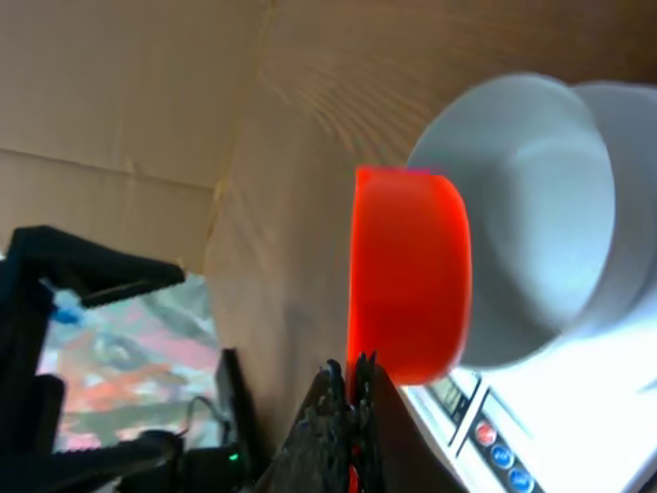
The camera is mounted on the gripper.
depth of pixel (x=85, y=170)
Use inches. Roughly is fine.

about 34 in

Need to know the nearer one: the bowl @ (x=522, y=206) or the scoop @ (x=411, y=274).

the scoop

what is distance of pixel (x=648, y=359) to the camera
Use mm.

about 159 mm

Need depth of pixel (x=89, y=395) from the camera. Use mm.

about 1123 mm

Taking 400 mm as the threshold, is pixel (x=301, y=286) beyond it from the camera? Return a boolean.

true

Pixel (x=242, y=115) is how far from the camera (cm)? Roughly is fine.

about 88 cm

